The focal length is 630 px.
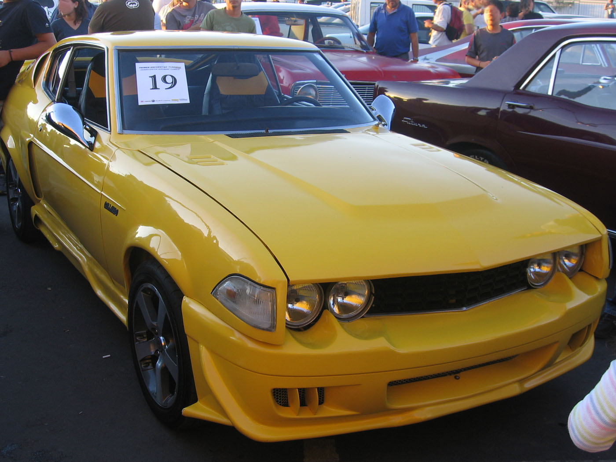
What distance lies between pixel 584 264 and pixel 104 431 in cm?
209

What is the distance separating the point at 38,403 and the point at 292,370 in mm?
1362

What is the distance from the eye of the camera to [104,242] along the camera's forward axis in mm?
2910

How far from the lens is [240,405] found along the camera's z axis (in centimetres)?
208

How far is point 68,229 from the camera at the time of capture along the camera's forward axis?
11.7 ft

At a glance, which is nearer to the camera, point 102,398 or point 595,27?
point 102,398

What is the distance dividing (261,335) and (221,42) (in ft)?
7.11

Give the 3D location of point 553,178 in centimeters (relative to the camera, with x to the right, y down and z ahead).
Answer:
(159, -34, 405)

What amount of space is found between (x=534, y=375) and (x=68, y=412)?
1.90 meters

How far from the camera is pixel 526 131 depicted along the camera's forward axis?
4.19 meters

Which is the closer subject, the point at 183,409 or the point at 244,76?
the point at 183,409

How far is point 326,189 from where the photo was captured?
2.48 metres

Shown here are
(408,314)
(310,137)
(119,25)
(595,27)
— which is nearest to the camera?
(408,314)

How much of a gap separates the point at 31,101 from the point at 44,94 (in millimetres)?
185

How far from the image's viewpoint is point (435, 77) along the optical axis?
23.9 feet

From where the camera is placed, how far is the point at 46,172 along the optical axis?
3.74 m

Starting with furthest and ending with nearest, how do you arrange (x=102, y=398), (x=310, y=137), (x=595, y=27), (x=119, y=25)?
(x=119, y=25)
(x=595, y=27)
(x=310, y=137)
(x=102, y=398)

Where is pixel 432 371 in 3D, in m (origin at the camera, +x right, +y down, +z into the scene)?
(0.42, 0.47, 2.09)

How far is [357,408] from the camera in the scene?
6.85 feet

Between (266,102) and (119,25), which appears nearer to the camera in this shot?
(266,102)

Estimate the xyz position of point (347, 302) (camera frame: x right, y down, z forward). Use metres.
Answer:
(0.13, 0.24, 2.14)

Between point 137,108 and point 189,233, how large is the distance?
47.7 inches

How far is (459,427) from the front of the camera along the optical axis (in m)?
2.57
